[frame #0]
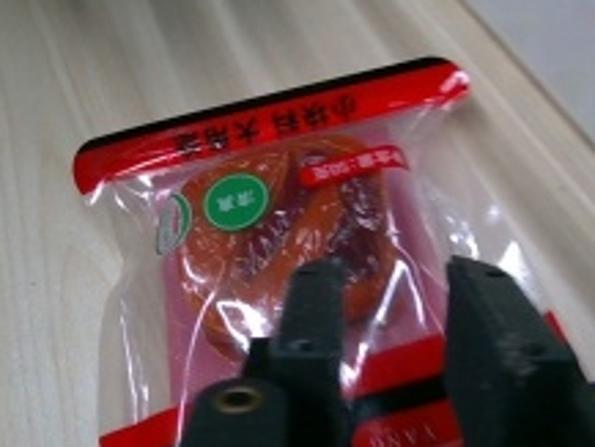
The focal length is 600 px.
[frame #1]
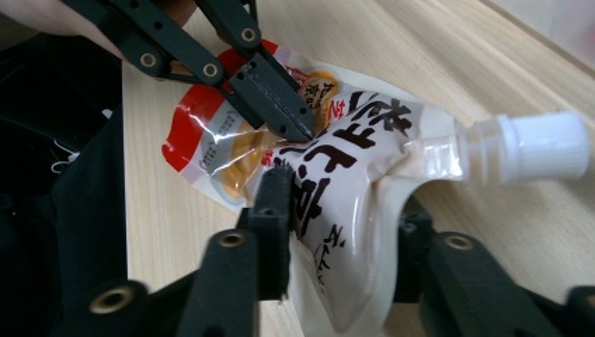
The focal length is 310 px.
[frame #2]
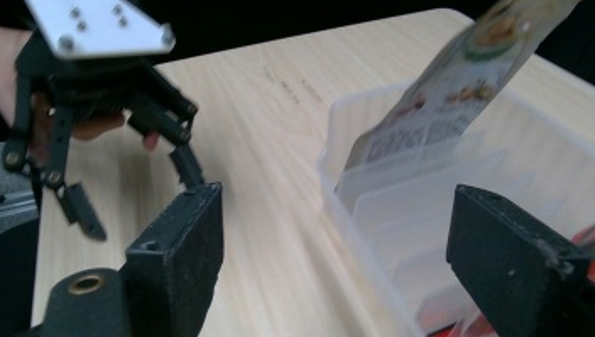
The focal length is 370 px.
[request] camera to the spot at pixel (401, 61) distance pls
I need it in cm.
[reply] 48.8 cm.
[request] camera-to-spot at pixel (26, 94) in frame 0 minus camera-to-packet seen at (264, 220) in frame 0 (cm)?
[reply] 7.1 cm.
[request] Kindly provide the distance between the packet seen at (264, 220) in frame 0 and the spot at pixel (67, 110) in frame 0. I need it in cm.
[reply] 10.3 cm.
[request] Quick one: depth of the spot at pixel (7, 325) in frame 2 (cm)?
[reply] 27.3 cm.
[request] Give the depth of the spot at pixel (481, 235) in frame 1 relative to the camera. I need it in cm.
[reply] 9.9 cm.
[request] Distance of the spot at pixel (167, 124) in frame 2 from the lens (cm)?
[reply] 26.5 cm.
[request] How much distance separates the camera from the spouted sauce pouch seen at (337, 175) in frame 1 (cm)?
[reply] 7.6 cm.
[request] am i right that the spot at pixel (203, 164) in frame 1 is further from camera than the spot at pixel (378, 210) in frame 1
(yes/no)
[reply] Yes.
